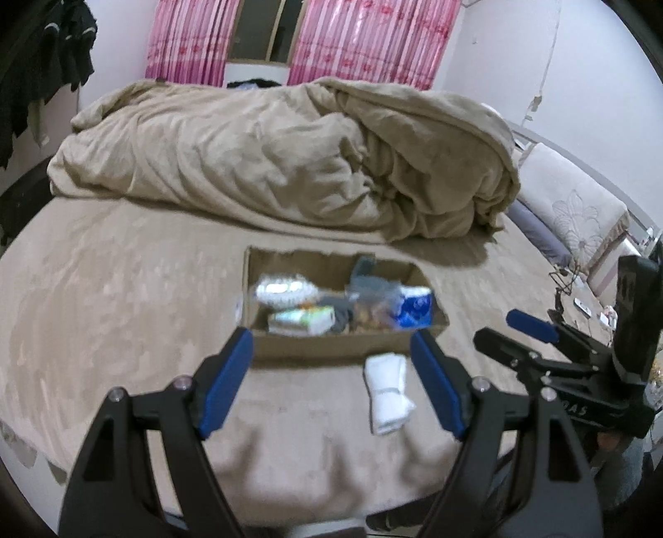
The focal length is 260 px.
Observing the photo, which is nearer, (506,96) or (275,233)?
(275,233)

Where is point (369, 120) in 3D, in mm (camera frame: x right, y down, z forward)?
(74, -278, 420)

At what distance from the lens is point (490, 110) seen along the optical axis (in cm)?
31.0

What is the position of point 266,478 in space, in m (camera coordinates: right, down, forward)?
(-0.061, 0.203, 0.177)

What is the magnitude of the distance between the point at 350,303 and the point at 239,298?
0.15 m

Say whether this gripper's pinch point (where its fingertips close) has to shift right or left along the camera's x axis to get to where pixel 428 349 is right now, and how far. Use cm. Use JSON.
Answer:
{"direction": "right", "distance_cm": 4.2}

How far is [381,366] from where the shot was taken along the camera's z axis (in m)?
0.28

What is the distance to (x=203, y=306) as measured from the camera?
0.30 m

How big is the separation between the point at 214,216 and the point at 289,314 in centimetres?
28.7

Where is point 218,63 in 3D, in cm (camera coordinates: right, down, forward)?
(-108.9, -200.1, 171.0)

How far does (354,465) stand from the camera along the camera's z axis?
209 millimetres

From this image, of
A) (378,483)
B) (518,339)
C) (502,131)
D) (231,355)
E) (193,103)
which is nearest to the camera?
(231,355)

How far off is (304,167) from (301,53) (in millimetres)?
2421

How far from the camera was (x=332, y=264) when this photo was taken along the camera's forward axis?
34.7 cm

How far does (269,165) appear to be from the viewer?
16.09 inches

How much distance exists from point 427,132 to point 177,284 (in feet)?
1.48

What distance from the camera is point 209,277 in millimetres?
335

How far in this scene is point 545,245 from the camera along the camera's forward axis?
2.755ft

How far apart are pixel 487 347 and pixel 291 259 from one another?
24.9 cm

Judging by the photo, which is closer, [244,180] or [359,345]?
[359,345]

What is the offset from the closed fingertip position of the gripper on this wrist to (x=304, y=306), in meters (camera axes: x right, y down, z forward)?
(-0.029, 0.008, 0.152)

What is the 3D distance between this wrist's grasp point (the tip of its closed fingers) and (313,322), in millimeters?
131

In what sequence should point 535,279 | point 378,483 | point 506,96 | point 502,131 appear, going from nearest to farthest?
point 378,483 < point 502,131 < point 535,279 < point 506,96

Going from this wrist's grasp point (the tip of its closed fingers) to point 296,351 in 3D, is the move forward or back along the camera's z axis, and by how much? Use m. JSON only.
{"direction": "forward", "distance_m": 0.127}

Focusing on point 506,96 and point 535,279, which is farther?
point 506,96

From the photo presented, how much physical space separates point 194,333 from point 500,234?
1.02 meters

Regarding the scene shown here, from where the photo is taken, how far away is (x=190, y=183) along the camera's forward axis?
0.40 metres
